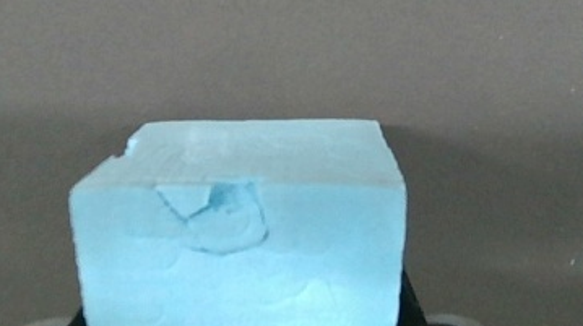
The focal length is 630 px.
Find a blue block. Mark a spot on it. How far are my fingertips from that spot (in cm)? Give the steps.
Where the fingertips would meet: at (261, 309), depth ≈ 16.4 cm
Blue block: at (239, 244), depth ≈ 11.6 cm
Ahead = object depth - fingertip depth = 11.6 - 16.4 = -4.8 cm
Right of the fingertips ≈ -0.1 cm
Down from the fingertips ≈ -3.0 cm
Distance = √(ahead² + right² + down²) = √((-4.8)² + (-0.1)² + (-3.0)²) = 5.7 cm
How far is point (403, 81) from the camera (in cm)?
18.2
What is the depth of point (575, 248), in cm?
18.6
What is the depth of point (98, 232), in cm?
11.4
